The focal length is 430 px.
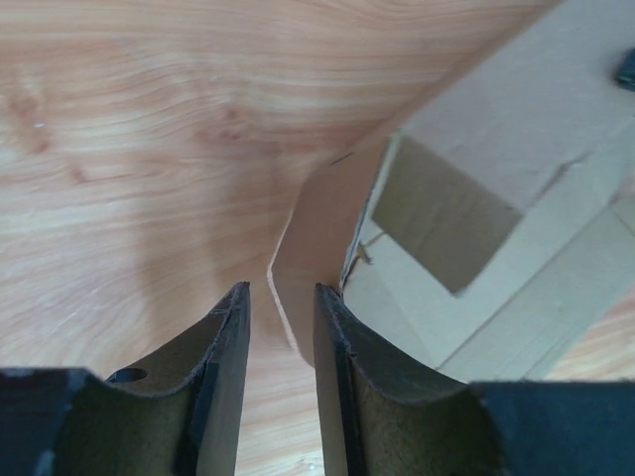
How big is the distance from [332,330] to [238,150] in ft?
0.455

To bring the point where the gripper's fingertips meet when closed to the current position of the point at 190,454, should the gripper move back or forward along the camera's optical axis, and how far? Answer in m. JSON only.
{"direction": "back", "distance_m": 0.094}

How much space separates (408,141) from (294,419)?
0.162m

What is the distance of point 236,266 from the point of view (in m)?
0.216

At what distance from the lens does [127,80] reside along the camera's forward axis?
19.4 cm

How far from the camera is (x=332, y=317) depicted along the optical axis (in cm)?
11.1

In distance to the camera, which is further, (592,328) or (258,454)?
(592,328)

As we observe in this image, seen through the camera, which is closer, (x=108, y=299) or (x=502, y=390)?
(x=502, y=390)

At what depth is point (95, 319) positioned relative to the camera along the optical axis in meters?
0.191

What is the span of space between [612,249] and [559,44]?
219mm

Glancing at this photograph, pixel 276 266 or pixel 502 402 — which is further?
pixel 276 266

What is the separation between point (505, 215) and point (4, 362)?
0.683 ft

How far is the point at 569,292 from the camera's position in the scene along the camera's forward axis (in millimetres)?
302

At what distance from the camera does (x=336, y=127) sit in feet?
0.772

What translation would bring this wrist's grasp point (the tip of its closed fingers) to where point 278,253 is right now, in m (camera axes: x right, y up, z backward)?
(-0.008, 0.011, -0.074)

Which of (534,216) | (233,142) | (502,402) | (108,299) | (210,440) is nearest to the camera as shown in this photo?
(502,402)

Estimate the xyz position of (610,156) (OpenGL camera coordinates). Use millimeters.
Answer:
(205, 57, -315)

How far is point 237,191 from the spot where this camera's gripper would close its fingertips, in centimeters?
8.4

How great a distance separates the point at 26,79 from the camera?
17.8cm

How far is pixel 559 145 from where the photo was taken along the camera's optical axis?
13.7 cm

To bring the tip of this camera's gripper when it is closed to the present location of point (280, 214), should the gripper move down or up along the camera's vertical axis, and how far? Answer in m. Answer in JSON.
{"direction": "up", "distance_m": 0.031}

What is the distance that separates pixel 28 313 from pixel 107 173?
7.2 centimetres

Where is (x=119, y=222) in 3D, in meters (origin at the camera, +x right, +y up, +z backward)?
(-0.093, 0.007, -0.194)

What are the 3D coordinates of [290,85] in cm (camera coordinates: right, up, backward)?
(-1.5, 8.0, -22.4)

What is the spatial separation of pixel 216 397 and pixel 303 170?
172 millimetres

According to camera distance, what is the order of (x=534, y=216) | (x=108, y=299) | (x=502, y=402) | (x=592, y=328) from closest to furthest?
(x=502, y=402) < (x=108, y=299) < (x=534, y=216) < (x=592, y=328)

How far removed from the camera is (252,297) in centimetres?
22.0
